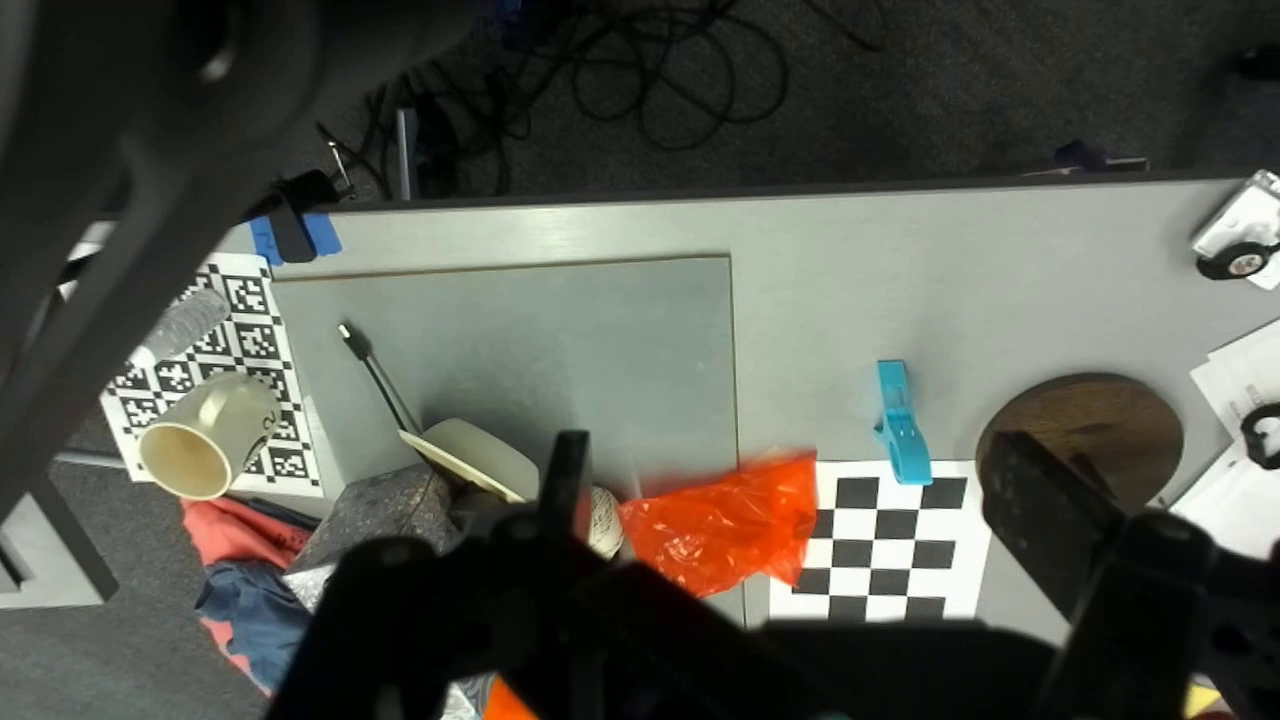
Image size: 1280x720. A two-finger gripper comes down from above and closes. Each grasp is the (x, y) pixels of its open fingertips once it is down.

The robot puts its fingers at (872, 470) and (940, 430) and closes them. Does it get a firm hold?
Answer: Yes

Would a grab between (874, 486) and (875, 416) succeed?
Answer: No

